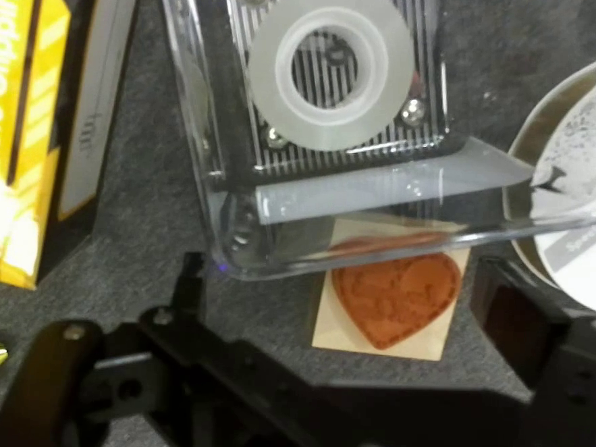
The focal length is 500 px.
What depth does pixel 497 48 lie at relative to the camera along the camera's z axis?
189mm

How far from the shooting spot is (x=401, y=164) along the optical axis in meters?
0.184

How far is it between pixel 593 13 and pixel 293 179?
12.4 cm

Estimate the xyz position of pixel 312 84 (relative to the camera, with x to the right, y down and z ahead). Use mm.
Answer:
(5, -48, 170)

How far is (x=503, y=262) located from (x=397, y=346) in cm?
5.8

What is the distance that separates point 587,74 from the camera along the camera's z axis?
0.613 feet

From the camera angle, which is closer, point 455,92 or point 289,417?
point 289,417

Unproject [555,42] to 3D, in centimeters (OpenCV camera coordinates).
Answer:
(9.4, -6.6, 19.0)

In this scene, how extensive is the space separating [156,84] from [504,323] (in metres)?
0.141

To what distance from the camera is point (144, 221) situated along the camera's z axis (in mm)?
193

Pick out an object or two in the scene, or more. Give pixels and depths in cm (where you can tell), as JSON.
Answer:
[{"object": "grey cloth", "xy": [140, 198], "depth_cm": 19.0}, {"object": "clear tray", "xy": [289, 271]}, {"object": "red-brown heart", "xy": [403, 292], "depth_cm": 18.4}]

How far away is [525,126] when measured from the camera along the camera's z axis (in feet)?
0.627

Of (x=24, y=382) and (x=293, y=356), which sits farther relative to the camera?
(x=293, y=356)

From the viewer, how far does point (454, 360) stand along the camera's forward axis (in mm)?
222

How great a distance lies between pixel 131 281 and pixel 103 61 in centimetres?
9.1

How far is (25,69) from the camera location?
11.9 centimetres

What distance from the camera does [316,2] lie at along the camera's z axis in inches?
6.09

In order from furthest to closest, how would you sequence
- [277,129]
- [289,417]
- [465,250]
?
[465,250] > [277,129] > [289,417]
